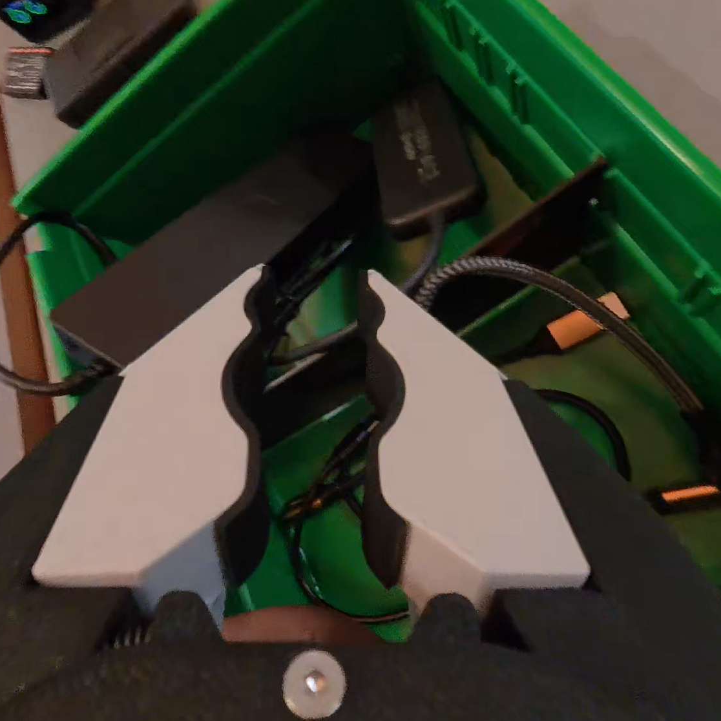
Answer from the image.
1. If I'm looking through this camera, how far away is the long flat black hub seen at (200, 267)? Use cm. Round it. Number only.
19
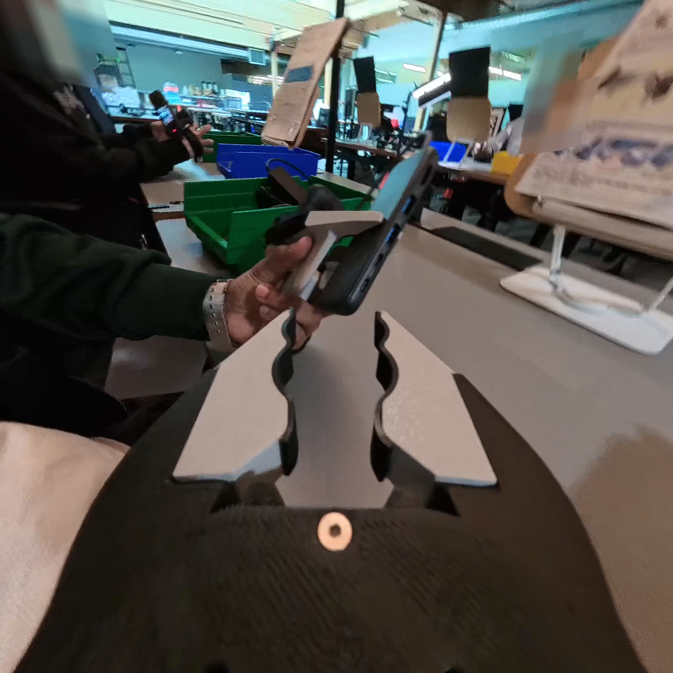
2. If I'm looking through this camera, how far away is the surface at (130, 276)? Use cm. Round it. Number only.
28
